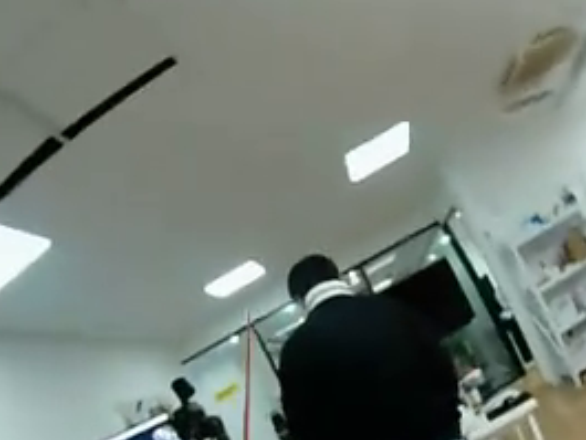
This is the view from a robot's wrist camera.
**Distance from camera to the point at (78, 350) minus distance to the point at (388, 399): what is it?**
approximately 2.86 metres

**nearer the camera? the point at (23, 120) or the point at (96, 160)**
the point at (23, 120)

**How far does the camera sit from the point at (122, 410)?**
approximately 4.11 metres

**the camera and the point at (38, 392) more than 2 metres apart?**
yes

**Let me know whether the point at (246, 18) is farther from the camera than 1 metre.**
yes

**From the point at (388, 399), how far is the point at (23, 120)?**
approximately 1.70 metres

